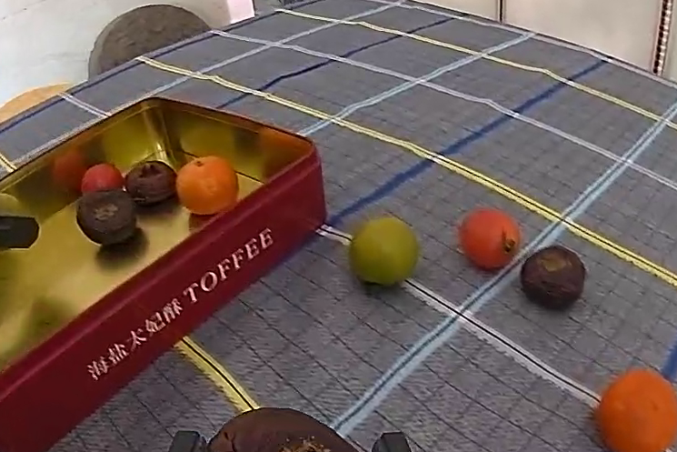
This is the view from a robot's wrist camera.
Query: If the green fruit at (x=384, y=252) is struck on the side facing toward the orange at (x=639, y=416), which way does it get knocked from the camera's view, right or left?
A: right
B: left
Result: B
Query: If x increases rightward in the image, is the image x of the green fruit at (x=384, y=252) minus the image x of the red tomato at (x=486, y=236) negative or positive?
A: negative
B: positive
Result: A
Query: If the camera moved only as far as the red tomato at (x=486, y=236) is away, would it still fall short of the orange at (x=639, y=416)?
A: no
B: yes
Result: A
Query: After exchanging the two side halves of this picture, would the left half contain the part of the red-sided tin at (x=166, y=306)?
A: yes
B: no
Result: B
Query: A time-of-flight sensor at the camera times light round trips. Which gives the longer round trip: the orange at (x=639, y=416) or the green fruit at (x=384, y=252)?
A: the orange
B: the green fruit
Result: B
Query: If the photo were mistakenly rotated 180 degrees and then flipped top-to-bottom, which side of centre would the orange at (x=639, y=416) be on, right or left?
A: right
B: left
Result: B
